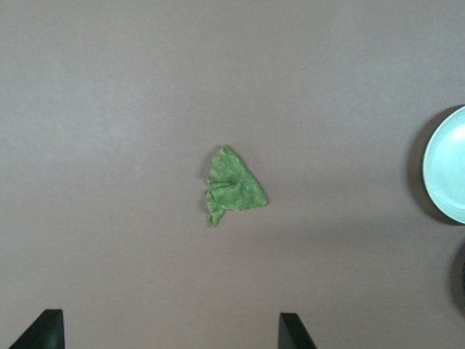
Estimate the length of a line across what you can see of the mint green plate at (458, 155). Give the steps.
Real size: about 17.4 cm
Edge pixels: (457, 110), (457, 221)
Apparent size = 221 - 110 = 111 px
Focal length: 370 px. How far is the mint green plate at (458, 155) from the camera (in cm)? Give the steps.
Depth = focal length * real size / apparent size = 370 * 17.4 / 111 = 58.0 cm
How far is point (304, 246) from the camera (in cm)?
61.1
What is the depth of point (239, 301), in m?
0.625
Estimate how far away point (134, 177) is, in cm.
60.1
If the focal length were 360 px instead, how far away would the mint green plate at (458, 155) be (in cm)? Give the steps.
Depth = focal length * real size / apparent size = 360 * 17.4 / 111 = 56.4 cm
